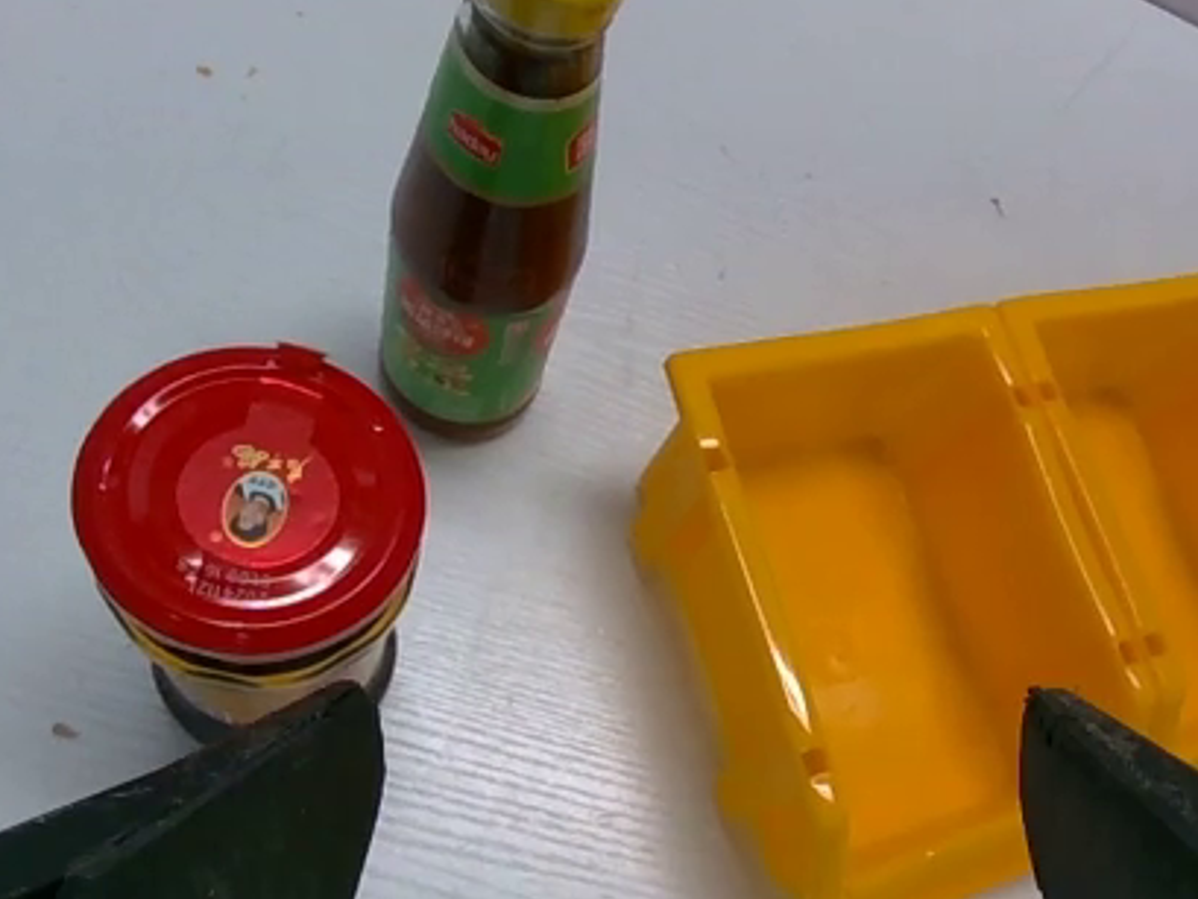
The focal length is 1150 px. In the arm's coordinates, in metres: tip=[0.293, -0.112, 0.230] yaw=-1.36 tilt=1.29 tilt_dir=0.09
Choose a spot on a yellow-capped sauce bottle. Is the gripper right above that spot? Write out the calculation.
Yellow-capped sauce bottle: pixel (505, 162)
Where the gripper would land: (455, 896)
Offset right in the image ≈ -0.022 m, after correcting for the viewing angle (in raw pixels, the point is right of the landing spot)
Offset up in the image ≈ 0.145 m
Image right, in the arm's axes = (cos(yaw), sin(yaw)) = (cos(-1.36), sin(-1.36)) = (0.209, -0.978)
Image up, in the arm's axes = (-sin(yaw), cos(yaw)) = (0.978, 0.209)
Move = offset right · image right + offset up · image up = -0.022 · (0.209, -0.978) + 0.145 · (0.978, 0.209) = (0.137, 0.052) m
Target = tip + move = (0.293, -0.112) + (0.137, 0.052) = (0.430, -0.060) m
Distance to move = √(0.137² + 0.052²) = 0.147 m
Lined up (within 0.02 m)? 0.147 ≥ 0.02, so no
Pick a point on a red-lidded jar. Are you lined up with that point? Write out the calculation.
Red-lidded jar: pixel (253, 525)
Where the gripper would land: (455, 896)
Offset right in the image ≈ -0.062 m
Offset up in the image ≈ 0.053 m
Image right, in the arm's axes = (cos(yaw), sin(yaw)) = (cos(-1.36), sin(-1.36)) = (0.209, -0.978)
Image up, in the arm's axes = (-sin(yaw), cos(yaw)) = (0.978, 0.209)
Move = offset right · image right + offset up · image up = -0.062 · (0.209, -0.978) + 0.053 · (0.978, 0.209) = (0.039, 0.072) m
Target = tip + move = (0.293, -0.112) + (0.039, 0.072) = (0.332, -0.040) m
Distance to move = √(0.039² + 0.072²) = 0.082 m
Lined up (within 0.02 m)? 0.082 ≥ 0.02, so no
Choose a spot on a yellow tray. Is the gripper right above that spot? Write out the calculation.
Yellow tray: pixel (701, 557)
Where the gripper would land: (455, 896)
Offset right in the image ≈ 0.058 m
Offset up in the image ≈ 0.097 m
Image right, in the arm's axes = (cos(yaw), sin(yaw)) = (cos(-1.36), sin(-1.36)) = (0.209, -0.978)
Image up, in the arm's axes = (-sin(yaw), cos(yaw)) = (0.978, 0.209)
Move = offset right · image right + offset up · image up = 0.058 · (0.209, -0.978) + 0.097 · (0.978, 0.209) = (0.107, -0.036) m
Target = tip + move = (0.293, -0.112) + (0.107, -0.036) = (0.400, -0.148) m
Distance to move = √(0.107² + (-0.036)²) = 0.113 m
Lined up (within 0.02 m)? 0.113 ≥ 0.02, so no
